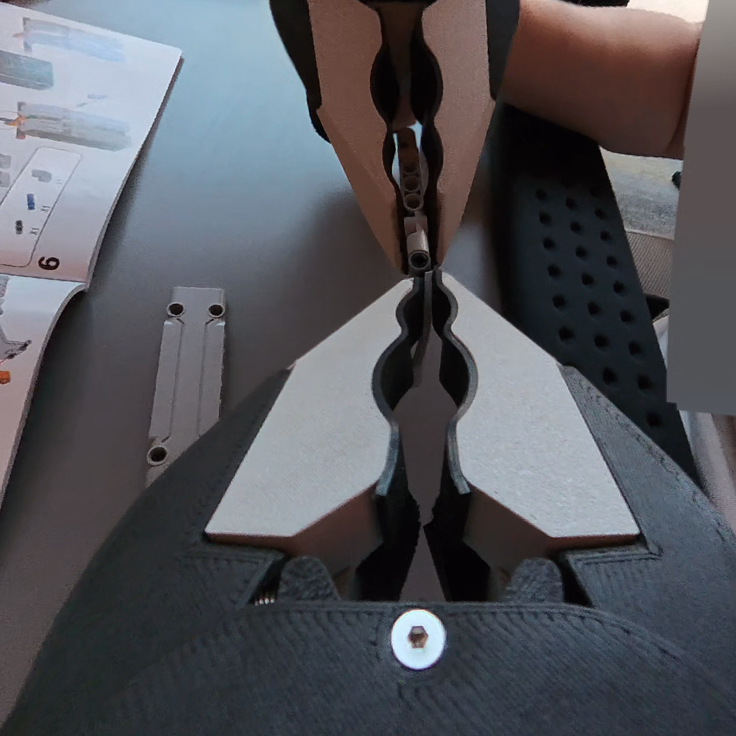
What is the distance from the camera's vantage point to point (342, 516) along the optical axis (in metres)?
0.071

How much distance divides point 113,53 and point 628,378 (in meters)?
0.353

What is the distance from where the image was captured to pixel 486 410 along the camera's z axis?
0.276 ft

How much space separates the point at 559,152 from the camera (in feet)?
0.994

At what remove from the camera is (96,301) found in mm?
216

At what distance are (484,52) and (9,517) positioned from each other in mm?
233

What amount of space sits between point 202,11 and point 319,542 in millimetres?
383

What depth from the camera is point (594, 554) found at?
61 mm

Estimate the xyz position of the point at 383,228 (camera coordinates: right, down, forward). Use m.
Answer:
(0.007, -0.051, 0.159)

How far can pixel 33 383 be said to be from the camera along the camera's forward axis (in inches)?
7.34

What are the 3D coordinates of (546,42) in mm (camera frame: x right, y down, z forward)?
(121, -219, 267)

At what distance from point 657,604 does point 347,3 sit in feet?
0.631

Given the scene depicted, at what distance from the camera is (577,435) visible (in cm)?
7.7

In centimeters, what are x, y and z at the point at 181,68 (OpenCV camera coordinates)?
(-11.3, -18.9, 28.5)

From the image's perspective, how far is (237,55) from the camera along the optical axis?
0.301 m

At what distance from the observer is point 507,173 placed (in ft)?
0.941

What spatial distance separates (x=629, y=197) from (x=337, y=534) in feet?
6.109
